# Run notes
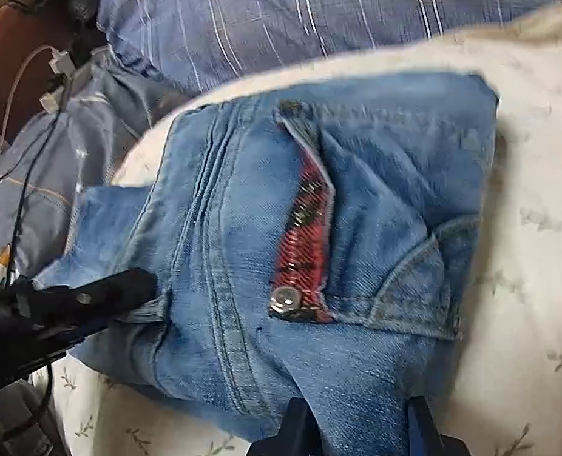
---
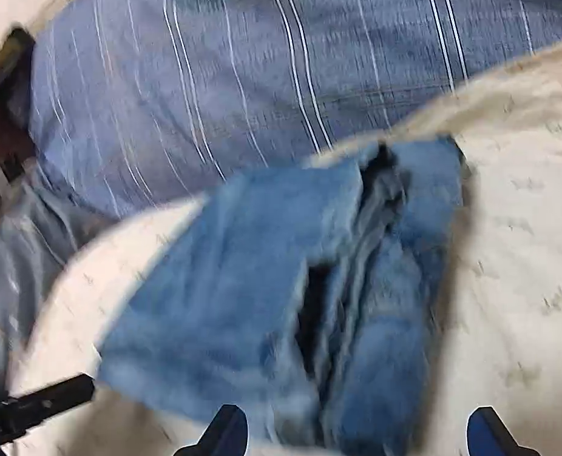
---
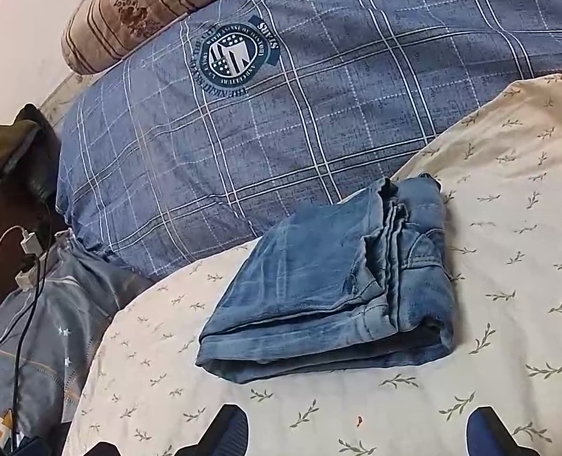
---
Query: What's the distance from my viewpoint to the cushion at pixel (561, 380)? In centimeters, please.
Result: The depth of the cushion at pixel (561, 380) is 17.1 centimetres.
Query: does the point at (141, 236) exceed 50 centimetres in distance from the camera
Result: yep
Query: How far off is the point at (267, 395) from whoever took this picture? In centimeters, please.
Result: The camera sees the point at (267, 395) at a depth of 28.8 centimetres.
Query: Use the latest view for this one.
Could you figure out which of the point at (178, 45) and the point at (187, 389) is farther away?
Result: In terms of distance to the camera, between the point at (178, 45) and the point at (187, 389) the larger belongs to the point at (178, 45).
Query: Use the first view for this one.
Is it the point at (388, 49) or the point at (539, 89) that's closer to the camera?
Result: Of the point at (388, 49) and the point at (539, 89), the camera is closer to the point at (539, 89).
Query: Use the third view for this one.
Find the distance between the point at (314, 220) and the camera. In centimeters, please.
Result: In camera coordinates, the point at (314, 220) has a depth of 39.3 centimetres.
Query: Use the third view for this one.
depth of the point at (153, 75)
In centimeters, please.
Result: The point at (153, 75) sits 64.0 centimetres from the camera.
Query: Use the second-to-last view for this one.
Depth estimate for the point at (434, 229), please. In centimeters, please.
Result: Looking through the camera, the point at (434, 229) is about 19.1 centimetres away.
